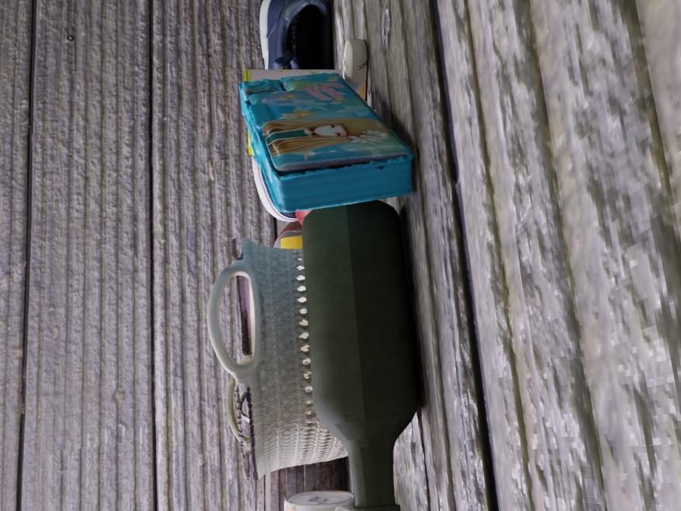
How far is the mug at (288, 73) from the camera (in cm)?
71.1
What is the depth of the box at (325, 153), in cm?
53.9
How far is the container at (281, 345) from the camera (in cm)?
64.2
